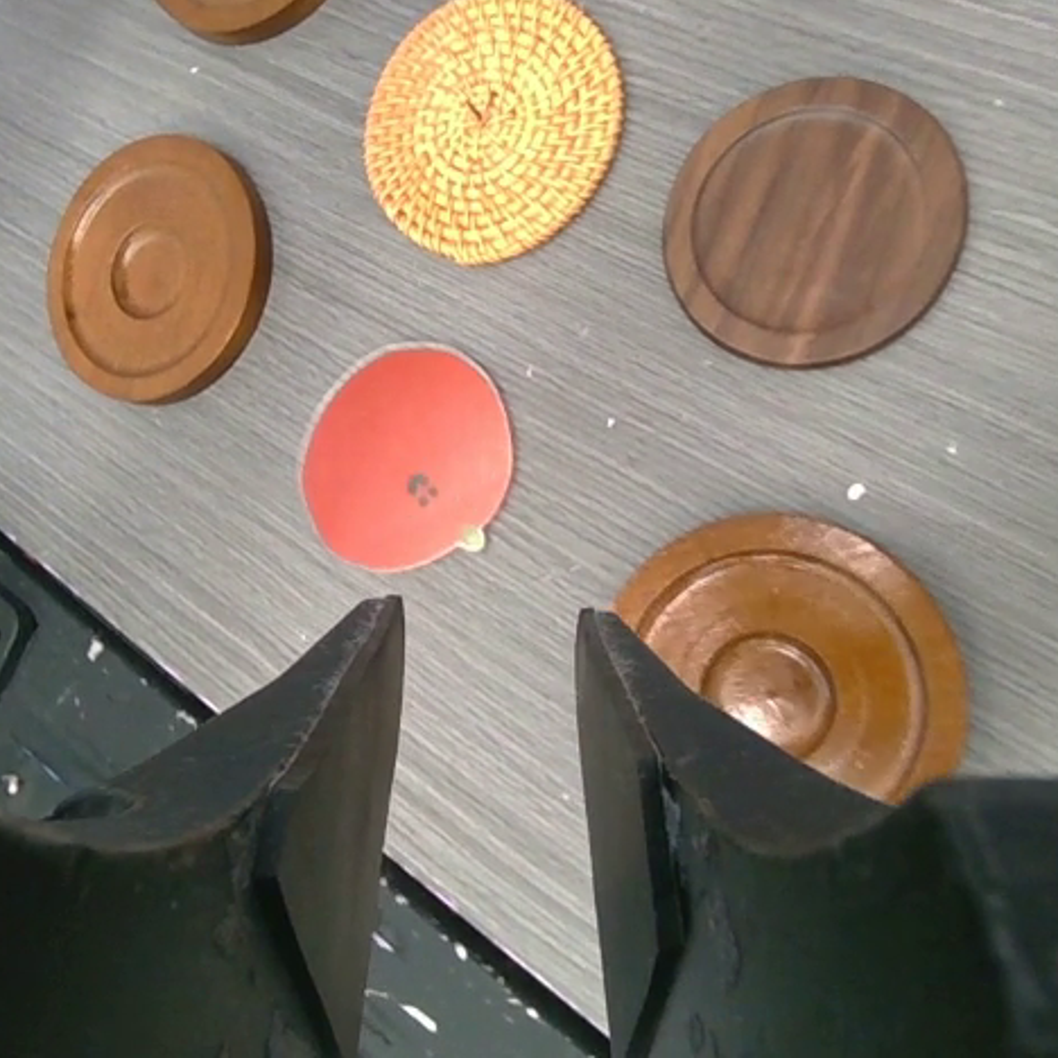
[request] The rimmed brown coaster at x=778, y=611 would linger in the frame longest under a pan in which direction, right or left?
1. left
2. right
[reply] 2
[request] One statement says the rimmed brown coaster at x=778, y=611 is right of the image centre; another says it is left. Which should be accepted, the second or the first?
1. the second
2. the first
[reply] 2
